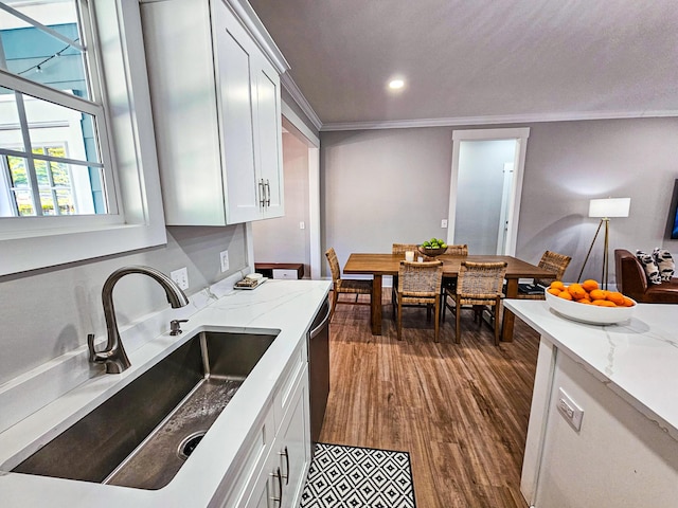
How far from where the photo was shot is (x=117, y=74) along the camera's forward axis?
1014 mm

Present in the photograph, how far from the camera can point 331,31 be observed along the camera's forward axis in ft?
6.57

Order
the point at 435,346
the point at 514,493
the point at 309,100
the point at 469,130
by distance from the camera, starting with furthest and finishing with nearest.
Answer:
the point at 469,130, the point at 309,100, the point at 435,346, the point at 514,493

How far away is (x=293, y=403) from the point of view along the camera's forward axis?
1125 millimetres

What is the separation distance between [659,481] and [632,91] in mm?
4123

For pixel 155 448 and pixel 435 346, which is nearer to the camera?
pixel 155 448

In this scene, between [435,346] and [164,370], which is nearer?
[164,370]

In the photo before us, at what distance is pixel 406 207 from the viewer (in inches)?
176

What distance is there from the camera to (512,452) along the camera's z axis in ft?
5.32

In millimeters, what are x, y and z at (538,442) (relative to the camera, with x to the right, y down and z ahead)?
(893, 845, 1261)

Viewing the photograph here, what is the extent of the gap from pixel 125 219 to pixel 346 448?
5.44ft

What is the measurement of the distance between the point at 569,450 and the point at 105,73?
7.30 ft

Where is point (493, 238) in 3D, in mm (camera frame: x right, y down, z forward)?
(2933, -292, 5367)

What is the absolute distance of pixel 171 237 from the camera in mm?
1265

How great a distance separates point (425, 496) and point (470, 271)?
1.88 meters

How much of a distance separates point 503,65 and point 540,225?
103 inches

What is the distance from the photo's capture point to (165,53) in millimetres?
1085

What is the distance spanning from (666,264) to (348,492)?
4446 millimetres

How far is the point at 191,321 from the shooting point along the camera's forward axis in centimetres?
128

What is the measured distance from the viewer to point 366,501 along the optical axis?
1390 mm

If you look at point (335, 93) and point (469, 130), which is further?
point (469, 130)

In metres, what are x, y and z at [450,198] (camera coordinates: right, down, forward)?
(1.71, -0.85, 4.32)

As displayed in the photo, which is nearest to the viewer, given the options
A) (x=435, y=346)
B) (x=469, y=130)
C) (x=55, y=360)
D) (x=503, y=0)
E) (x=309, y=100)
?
(x=55, y=360)
